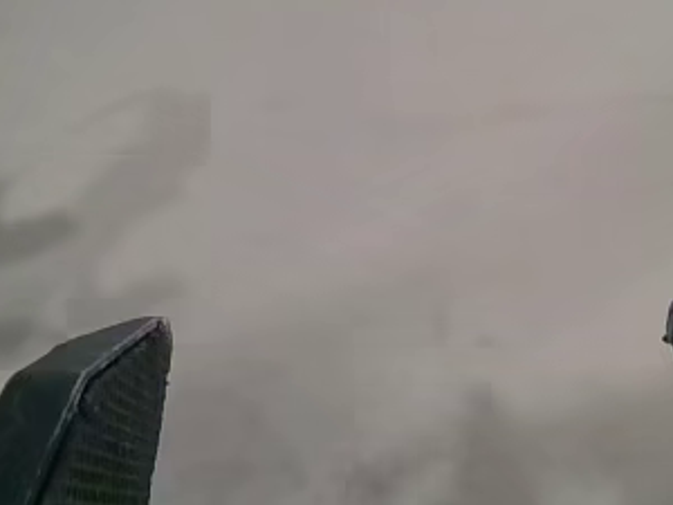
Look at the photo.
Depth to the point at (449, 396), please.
25.6cm
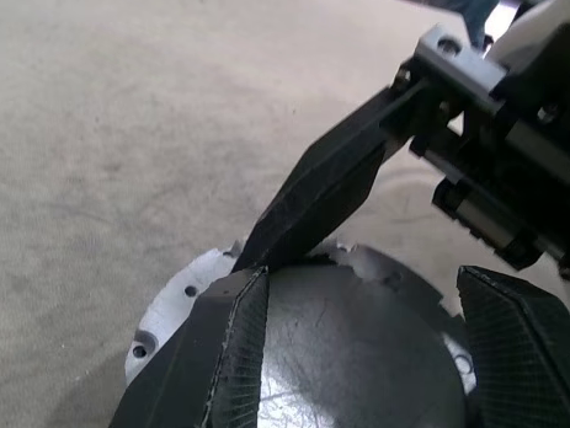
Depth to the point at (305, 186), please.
12.0cm
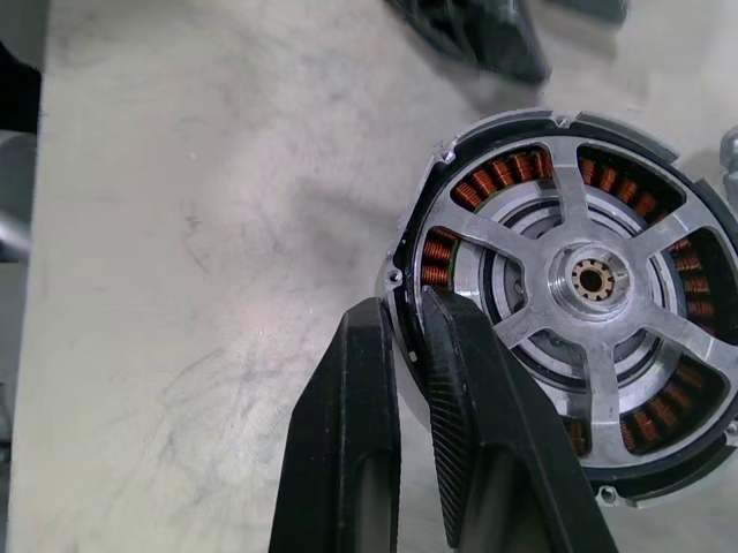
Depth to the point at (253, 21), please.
20.1cm
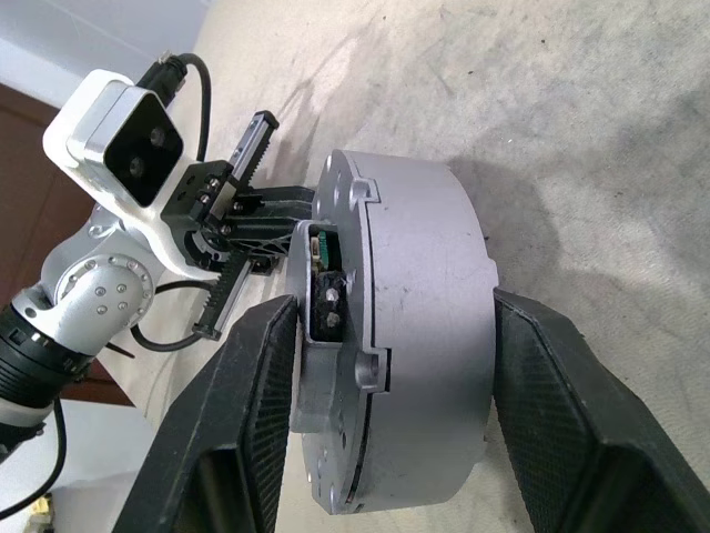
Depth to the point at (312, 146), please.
25.4cm
